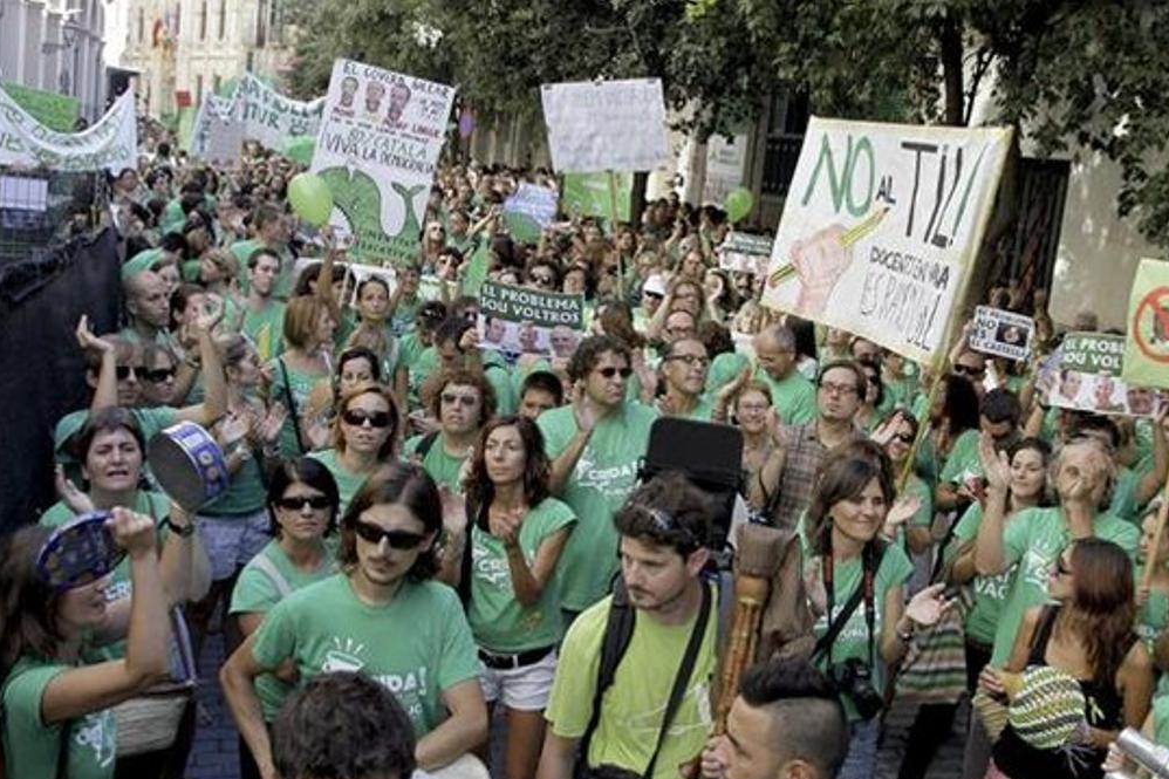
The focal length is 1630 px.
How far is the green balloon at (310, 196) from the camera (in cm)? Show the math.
Endpoints: (310, 172), (310, 225)
Real size ≈ 33.3 cm
Size in the image = 225 - 172 = 53 px
Distance = focal length * real size / size in the image = 1630 * 33.3 / 53 = 1024.1 cm
